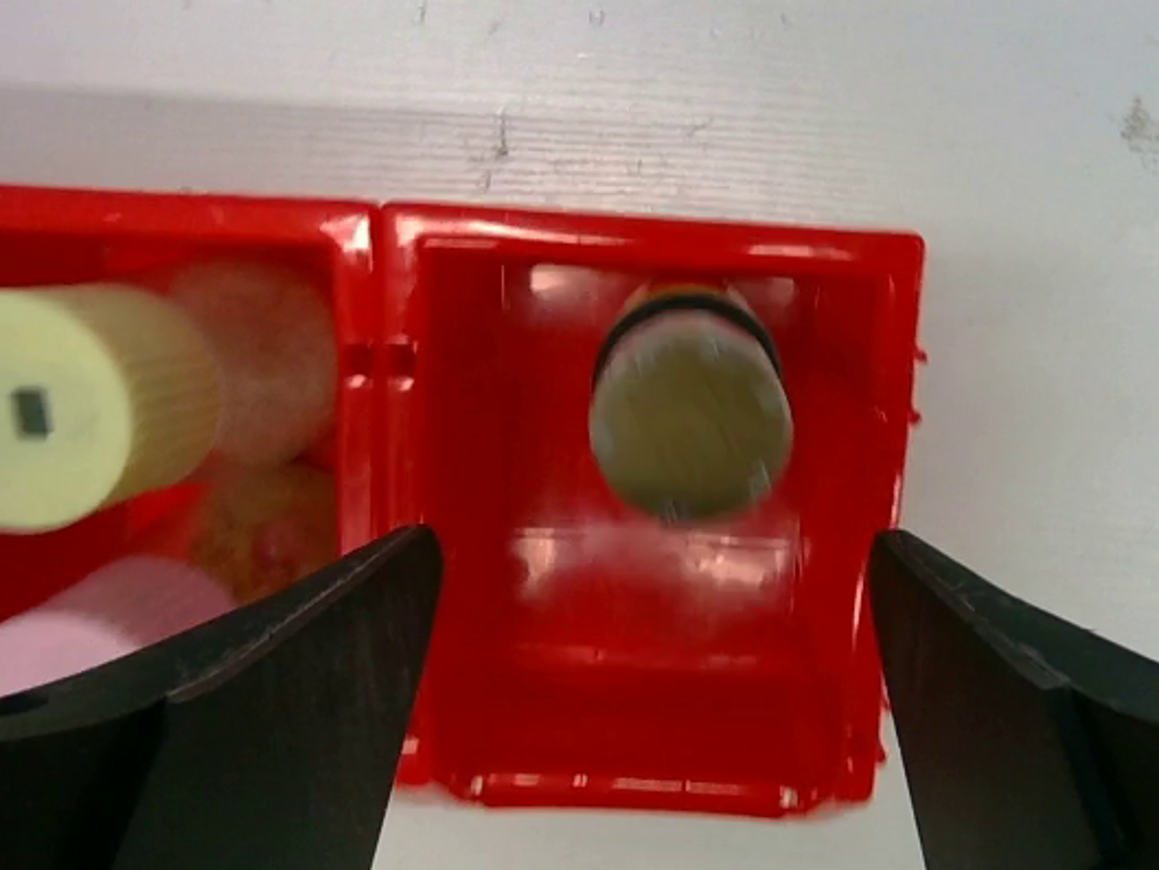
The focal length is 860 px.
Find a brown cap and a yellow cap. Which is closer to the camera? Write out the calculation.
Brown cap: pixel (693, 426), depth: about 11.5 cm
Yellow cap: pixel (82, 408), depth: about 16.1 cm
Depths: 11.5 < 16.1
Answer: brown cap
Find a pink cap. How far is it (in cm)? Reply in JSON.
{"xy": [104, 619], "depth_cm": 17.2}
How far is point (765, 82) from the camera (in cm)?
24.9
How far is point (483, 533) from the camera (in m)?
0.252
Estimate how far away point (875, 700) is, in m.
0.210
